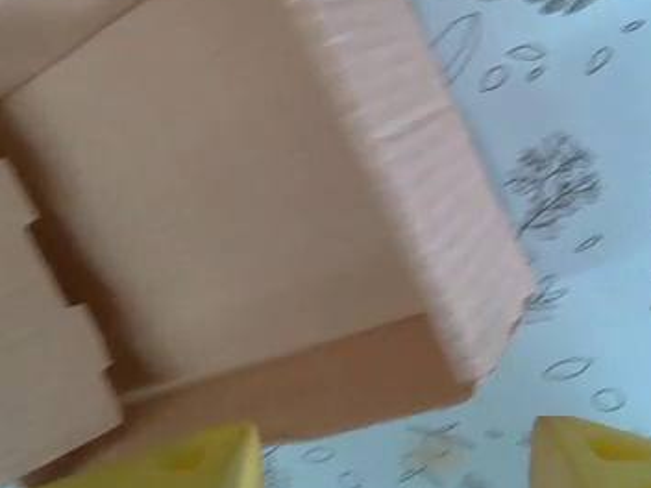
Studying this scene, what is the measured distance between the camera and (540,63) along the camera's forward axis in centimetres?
14.1

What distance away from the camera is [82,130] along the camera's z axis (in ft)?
0.678

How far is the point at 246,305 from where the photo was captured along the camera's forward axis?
202mm

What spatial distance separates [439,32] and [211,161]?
0.071 m

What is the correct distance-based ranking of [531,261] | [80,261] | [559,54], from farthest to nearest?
[80,261], [531,261], [559,54]

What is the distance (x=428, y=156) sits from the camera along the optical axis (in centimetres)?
13.4

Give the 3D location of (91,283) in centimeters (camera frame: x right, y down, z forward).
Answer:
(-7.1, 1.2, 22.9)

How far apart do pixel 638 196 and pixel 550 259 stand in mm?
24

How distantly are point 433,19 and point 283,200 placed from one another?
61 millimetres

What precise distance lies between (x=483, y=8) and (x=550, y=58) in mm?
17

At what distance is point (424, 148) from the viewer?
0.133 metres

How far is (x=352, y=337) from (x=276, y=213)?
0.121 ft

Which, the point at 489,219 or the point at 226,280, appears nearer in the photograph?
the point at 489,219

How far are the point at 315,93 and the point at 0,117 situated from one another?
0.108 m

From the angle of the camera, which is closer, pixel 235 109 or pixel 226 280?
pixel 235 109

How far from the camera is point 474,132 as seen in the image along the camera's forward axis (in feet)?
0.502

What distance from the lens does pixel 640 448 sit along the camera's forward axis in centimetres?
7.9

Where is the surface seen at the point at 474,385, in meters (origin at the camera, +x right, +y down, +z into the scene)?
(0.026, 0.025, 0.128)

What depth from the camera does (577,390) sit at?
165 mm

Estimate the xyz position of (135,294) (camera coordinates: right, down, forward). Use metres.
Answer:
(-0.056, 0.015, 0.221)

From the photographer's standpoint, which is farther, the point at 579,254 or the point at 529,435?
the point at 529,435

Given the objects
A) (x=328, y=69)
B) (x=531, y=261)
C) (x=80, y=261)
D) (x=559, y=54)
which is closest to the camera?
(x=328, y=69)

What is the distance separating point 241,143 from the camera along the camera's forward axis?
0.600ft
